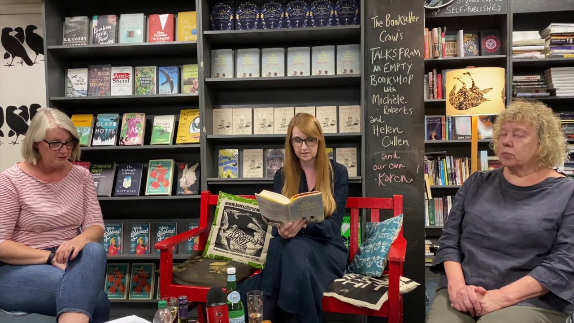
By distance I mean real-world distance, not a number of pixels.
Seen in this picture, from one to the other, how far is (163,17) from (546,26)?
10.6ft

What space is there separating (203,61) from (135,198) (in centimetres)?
117

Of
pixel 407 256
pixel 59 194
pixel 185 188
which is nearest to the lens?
pixel 59 194

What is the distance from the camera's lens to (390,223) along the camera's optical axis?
1.98m

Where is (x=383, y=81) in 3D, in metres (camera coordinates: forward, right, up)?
(2.29, 0.59, 0.49)

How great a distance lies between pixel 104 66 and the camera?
305 centimetres

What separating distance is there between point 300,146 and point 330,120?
0.89 metres

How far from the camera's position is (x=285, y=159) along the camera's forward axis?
2168mm

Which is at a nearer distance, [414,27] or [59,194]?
[59,194]

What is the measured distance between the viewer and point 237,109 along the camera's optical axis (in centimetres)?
296

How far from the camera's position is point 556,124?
1.52m

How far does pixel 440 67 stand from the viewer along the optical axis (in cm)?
323

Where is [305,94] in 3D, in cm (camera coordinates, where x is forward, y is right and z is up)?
(303, 15, 54)

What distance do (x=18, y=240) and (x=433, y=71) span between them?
306 centimetres

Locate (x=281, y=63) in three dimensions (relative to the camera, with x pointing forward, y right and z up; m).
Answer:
(2.91, -0.04, 0.76)

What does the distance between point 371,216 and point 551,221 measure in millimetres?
986

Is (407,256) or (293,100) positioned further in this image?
(293,100)

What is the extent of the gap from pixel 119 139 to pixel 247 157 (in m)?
1.05

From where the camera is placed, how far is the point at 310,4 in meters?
2.84

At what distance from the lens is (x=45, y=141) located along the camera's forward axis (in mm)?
1734

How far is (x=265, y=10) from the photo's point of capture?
286cm

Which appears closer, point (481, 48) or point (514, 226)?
point (514, 226)

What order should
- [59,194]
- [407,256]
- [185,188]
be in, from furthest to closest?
[185,188] → [407,256] → [59,194]
